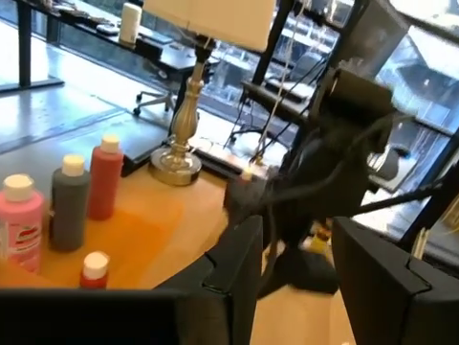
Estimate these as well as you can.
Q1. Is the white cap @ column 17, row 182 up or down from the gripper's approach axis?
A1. down

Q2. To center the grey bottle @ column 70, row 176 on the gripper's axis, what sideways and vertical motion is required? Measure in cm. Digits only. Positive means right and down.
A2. [-29, 10]

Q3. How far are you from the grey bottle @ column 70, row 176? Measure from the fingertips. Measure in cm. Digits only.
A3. 44

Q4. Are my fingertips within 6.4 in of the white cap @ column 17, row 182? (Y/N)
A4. N

